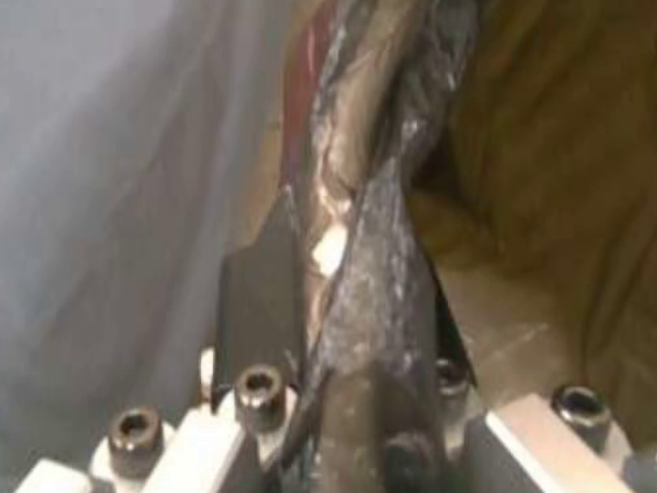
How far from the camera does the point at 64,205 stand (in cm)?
34.6

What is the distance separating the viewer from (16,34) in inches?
16.52

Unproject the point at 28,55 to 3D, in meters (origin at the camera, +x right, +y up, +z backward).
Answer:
(-0.200, 0.095, -0.405)

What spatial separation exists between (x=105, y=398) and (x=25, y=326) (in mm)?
68

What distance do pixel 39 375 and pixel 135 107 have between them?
0.149 meters

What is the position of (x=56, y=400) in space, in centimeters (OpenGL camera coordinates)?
(-14.1, -6.0, -32.2)

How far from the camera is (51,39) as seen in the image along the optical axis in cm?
41.5

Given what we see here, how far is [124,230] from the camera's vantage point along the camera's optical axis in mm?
382

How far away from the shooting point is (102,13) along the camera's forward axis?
1.410 ft

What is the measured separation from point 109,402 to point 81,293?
0.054 m

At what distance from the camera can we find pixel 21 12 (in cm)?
43.7

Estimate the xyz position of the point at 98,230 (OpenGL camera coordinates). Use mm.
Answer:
(-134, 7, -361)

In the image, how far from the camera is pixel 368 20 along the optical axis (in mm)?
120

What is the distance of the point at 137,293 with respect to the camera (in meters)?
0.399

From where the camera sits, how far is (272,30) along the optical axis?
2.151ft

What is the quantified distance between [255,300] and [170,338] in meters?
0.340
